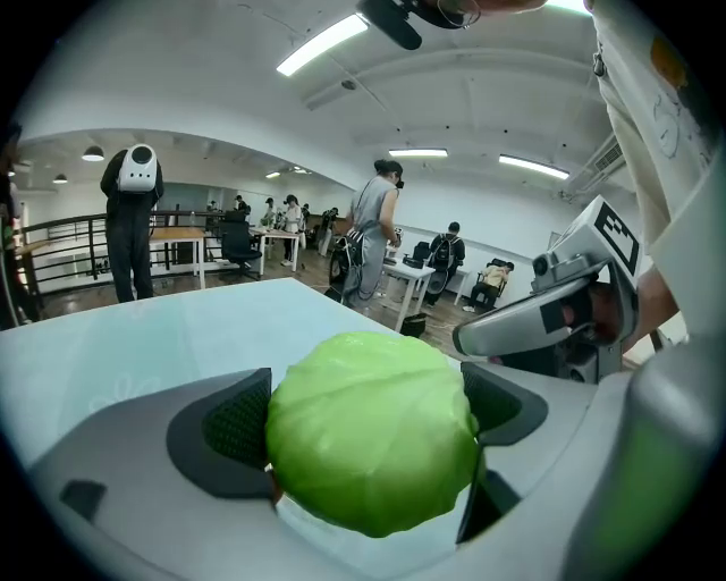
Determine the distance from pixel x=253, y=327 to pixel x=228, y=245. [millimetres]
2258 millimetres.
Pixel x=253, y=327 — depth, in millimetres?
350 millimetres.
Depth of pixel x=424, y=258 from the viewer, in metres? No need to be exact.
4.08 metres.
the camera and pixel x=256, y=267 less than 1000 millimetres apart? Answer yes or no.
No.
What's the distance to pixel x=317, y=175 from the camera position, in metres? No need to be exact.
3.22 metres.
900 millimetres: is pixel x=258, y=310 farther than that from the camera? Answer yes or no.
No.
